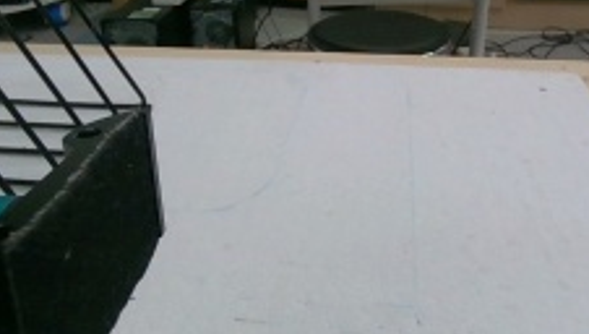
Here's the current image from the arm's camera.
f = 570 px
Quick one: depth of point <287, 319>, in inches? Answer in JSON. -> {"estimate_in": 8.4}
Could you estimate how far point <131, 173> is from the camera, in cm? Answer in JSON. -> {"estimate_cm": 9.3}
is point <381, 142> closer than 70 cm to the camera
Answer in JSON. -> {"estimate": true}
